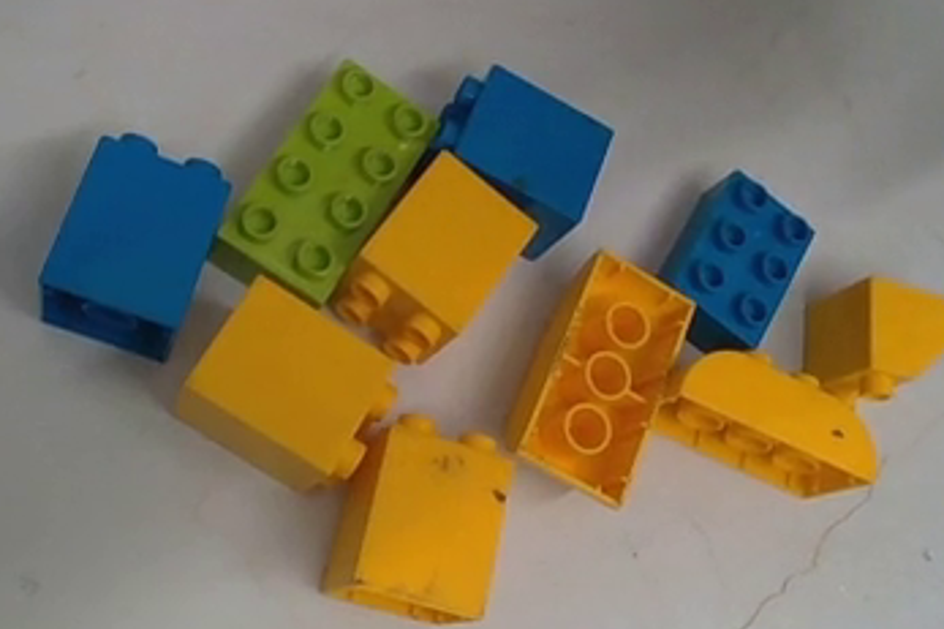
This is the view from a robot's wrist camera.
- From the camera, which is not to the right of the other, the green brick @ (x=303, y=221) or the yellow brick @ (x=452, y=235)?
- the green brick
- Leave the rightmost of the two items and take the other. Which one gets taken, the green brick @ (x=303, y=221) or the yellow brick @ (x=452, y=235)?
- the green brick
